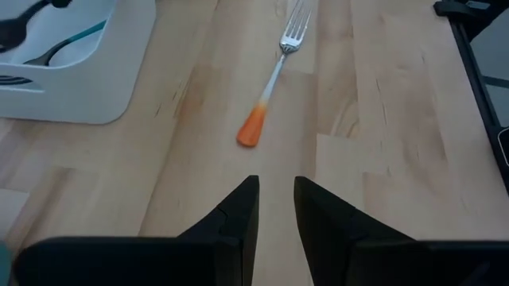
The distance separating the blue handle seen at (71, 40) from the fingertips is 27 centimeters.
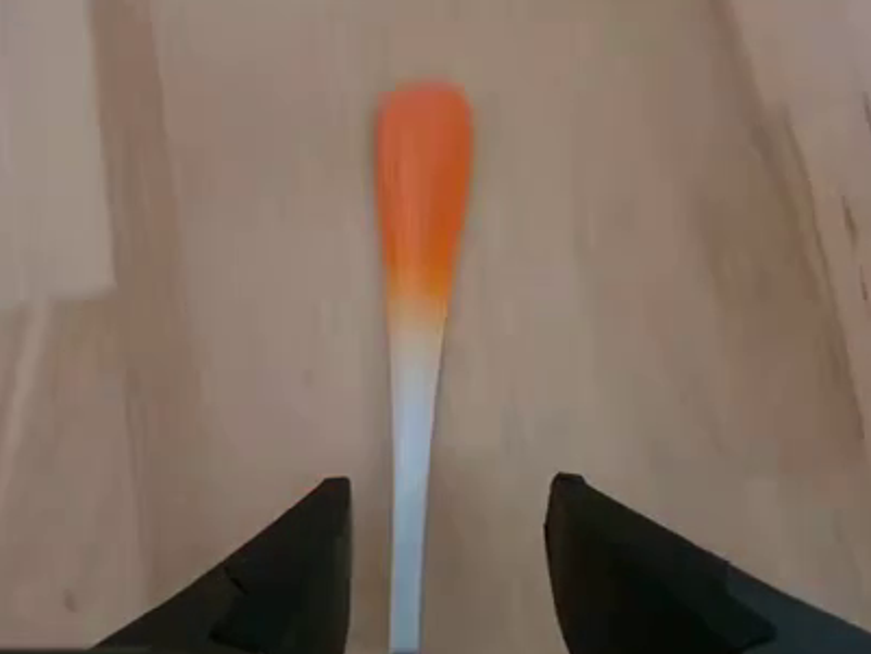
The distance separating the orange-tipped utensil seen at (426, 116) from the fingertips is 8 centimeters.
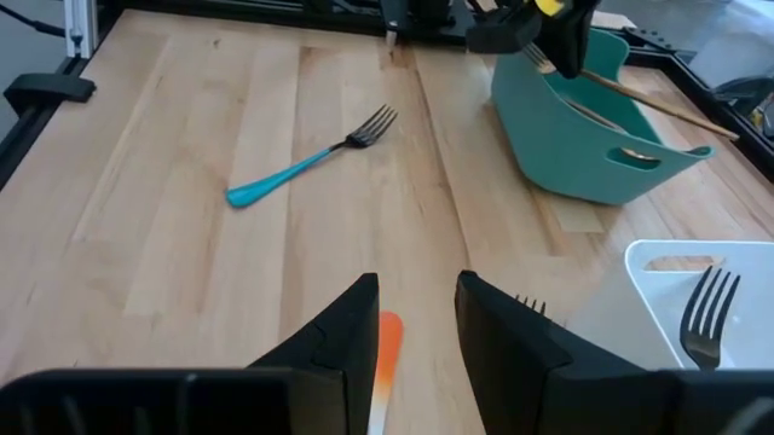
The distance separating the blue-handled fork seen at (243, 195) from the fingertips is 23 centimeters.
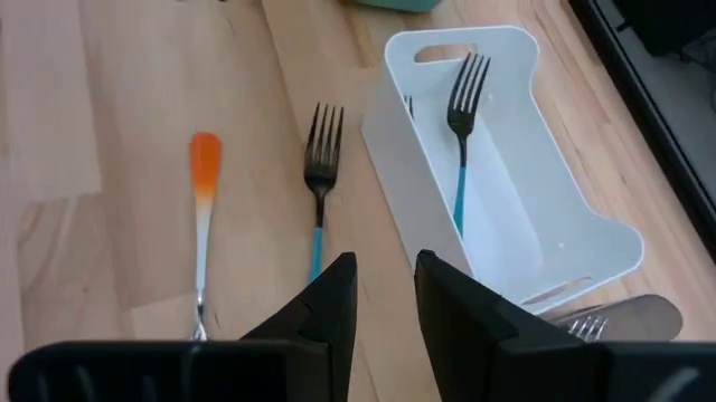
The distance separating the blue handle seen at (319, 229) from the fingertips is 16 centimeters.
